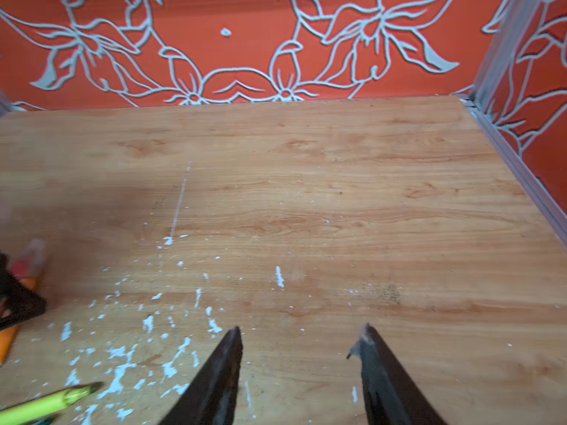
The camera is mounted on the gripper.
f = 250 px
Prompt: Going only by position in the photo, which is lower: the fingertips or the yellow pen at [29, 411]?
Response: In the photo, the yellow pen at [29, 411] appears lower than the fingertips.

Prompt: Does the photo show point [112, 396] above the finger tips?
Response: No.

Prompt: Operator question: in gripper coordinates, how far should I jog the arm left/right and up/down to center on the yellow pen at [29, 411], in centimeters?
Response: Shift 25.8 cm left and 19.3 cm down.

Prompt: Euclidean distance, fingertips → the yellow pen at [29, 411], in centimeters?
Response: I estimate 33.0 cm.

